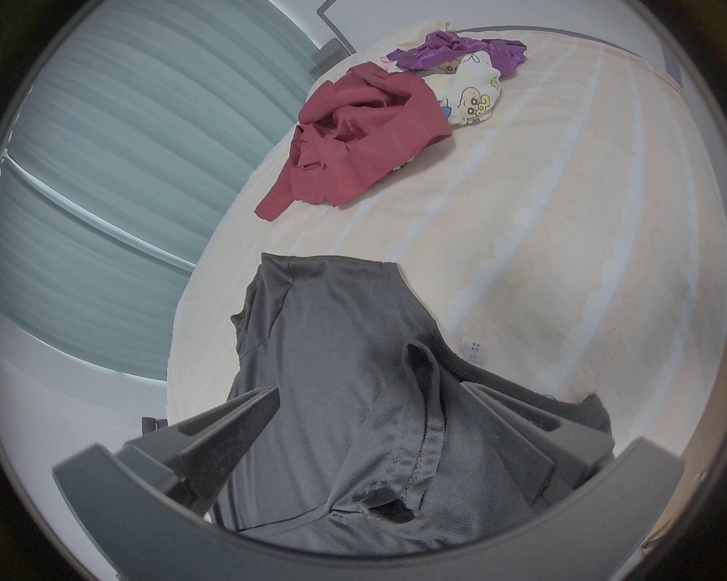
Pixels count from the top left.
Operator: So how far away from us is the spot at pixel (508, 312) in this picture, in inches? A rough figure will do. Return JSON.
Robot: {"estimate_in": 4}
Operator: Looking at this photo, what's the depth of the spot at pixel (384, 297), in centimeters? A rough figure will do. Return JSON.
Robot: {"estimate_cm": 16}
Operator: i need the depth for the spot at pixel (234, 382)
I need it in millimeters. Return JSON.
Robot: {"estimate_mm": 245}
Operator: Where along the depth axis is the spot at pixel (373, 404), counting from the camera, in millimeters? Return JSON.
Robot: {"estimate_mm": 137}
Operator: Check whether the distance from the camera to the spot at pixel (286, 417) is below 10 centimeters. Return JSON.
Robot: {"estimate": false}
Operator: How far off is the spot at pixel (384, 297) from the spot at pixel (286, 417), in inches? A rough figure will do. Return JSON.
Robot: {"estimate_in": 6}
